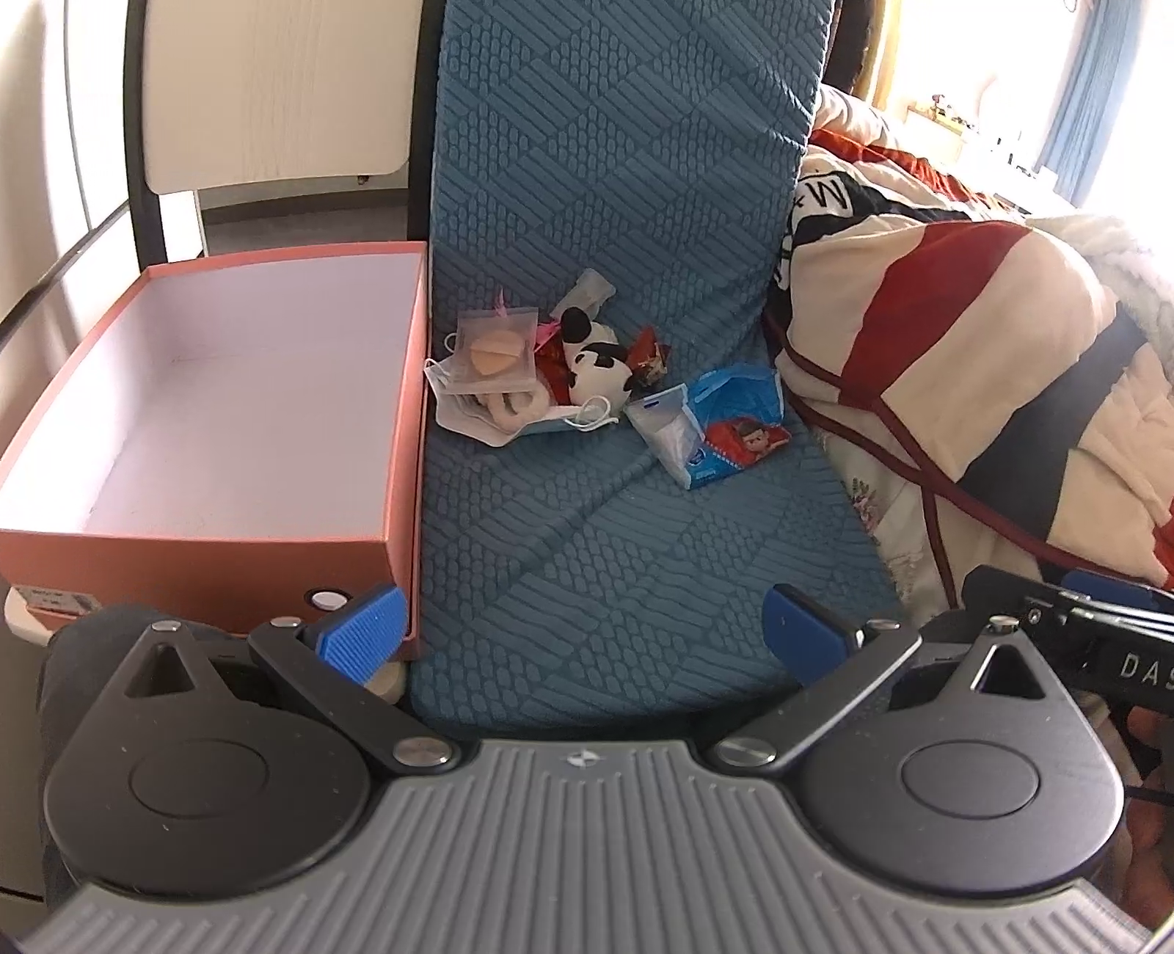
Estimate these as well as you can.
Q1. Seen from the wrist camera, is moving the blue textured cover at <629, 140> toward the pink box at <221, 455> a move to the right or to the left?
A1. left

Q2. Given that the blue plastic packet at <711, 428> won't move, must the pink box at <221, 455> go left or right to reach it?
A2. right

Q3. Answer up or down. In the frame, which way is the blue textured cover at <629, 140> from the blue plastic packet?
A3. up

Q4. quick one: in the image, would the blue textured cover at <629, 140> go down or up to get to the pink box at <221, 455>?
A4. down

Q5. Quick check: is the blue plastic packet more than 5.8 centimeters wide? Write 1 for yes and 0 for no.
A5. 1

